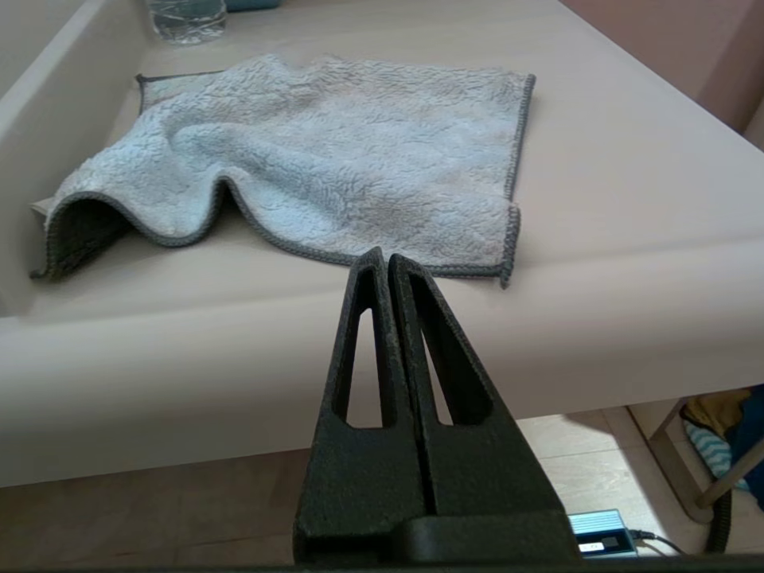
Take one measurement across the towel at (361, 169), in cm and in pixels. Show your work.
Physical size ≈ 21.5 cm
Edges: (80, 166), (515, 172)
Size in the image = √((515 − 80)² + (172 − 166)²) = 435 px
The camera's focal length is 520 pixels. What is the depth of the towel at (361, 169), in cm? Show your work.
Distance from the camera = focal length × physical size / size in the image = 520 × 21.5 / 435 = 25.7 cm
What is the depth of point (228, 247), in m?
0.245
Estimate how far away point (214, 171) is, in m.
0.263
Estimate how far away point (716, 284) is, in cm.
21.4
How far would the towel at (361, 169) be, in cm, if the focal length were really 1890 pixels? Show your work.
Distance from the camera = focal length × physical size / size in the image = 1890 × 21.5 / 435 = 93.4 cm
